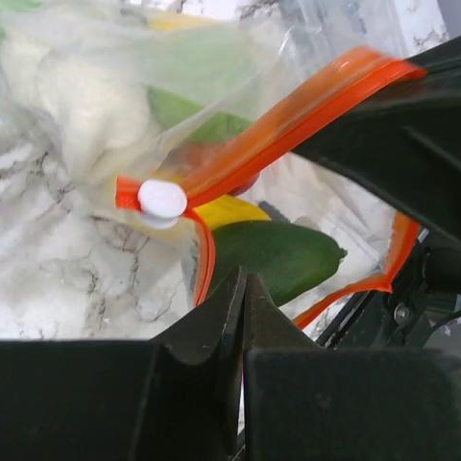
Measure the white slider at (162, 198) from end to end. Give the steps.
Physical size ~ 1.6 cm
Edge pixels: (162, 181), (162, 229)
Apparent size = 229 - 181 = 48 px
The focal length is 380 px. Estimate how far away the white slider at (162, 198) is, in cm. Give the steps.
Depth = focal length * physical size / apparent size = 380 * 1.6 / 48 = 12.7 cm
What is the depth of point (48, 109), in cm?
21.8
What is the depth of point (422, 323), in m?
0.525
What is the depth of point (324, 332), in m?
0.428
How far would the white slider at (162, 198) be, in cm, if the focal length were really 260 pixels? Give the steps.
Depth = focal length * physical size / apparent size = 260 * 1.6 / 48 = 8.7 cm
